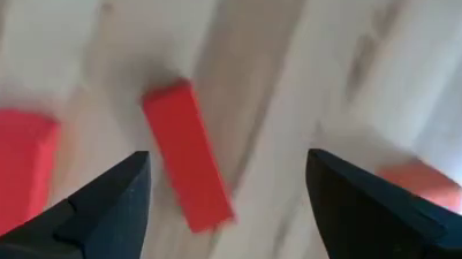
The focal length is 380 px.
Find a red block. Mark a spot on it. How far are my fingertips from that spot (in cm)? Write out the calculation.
Where the fingertips would meet: at (231, 165), depth ≈ 10.9 cm
Red block: at (171, 104), depth ≈ 17.6 cm
Ahead = object depth - fingertip depth = 17.6 - 10.9 = 6.7 cm
Right of the fingertips ≈ -2.2 cm
Down from the fingertips ≈ -1.7 cm
Total distance = sqrt(ahead^2 + right^2 + down^2) = sqrt(6.7^2 + (-2.2)^2 + (-1.7)^2) = 7.3 cm
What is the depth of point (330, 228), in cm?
9.0
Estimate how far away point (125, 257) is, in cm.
8.1
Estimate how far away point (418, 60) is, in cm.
19.2
